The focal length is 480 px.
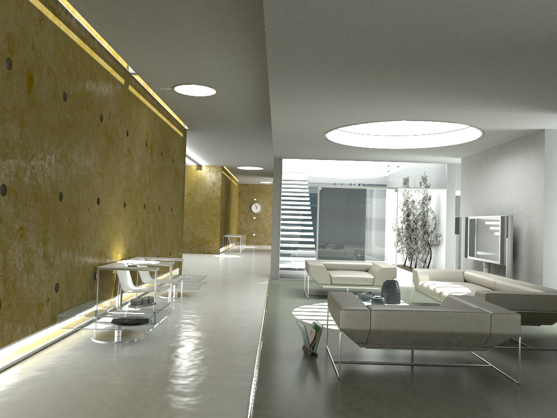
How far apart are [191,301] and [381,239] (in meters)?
4.99

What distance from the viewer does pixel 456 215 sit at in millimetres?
11004

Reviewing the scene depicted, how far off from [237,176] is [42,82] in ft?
58.5

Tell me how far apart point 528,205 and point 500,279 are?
1457mm

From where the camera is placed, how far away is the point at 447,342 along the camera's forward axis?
4.02m

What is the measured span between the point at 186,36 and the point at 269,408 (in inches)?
158

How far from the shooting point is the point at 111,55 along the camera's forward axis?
6049 mm

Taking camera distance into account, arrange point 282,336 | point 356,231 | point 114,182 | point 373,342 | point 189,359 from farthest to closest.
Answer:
point 356,231, point 114,182, point 282,336, point 189,359, point 373,342

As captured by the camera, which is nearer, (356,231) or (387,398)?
(387,398)

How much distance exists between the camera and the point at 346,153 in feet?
32.4

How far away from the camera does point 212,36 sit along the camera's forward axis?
5.35 m

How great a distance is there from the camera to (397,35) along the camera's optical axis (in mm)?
3648

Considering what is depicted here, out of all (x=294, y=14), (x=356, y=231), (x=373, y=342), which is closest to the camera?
(x=294, y=14)

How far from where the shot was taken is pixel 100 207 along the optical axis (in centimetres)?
586

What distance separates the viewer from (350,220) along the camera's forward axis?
10769mm

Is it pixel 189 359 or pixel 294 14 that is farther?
pixel 189 359

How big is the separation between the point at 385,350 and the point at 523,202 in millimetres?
4011

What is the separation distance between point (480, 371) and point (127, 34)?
195 inches

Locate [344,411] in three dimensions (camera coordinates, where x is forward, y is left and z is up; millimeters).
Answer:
(3257, -446, -1364)

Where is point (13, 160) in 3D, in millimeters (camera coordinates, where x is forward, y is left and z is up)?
(3918, 2154, 391)

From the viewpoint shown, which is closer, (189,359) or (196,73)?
(189,359)

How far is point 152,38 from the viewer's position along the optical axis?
18.0ft

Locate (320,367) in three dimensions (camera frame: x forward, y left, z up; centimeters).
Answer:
(424, -37, -139)
